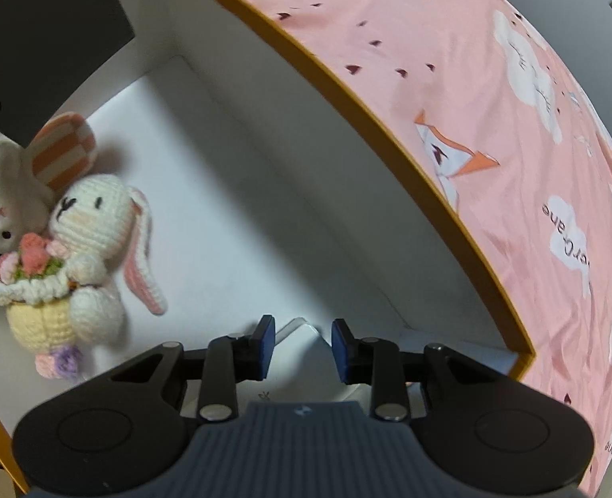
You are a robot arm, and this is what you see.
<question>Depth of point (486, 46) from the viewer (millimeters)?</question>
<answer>362 mm.</answer>
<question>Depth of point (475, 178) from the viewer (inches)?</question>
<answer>11.6 in.</answer>
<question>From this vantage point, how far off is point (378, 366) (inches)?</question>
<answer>3.2 in.</answer>
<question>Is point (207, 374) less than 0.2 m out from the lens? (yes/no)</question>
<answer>Yes.</answer>
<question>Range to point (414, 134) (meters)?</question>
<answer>0.284 m.</answer>
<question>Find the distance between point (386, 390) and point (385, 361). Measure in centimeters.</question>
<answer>1.8 cm.</answer>
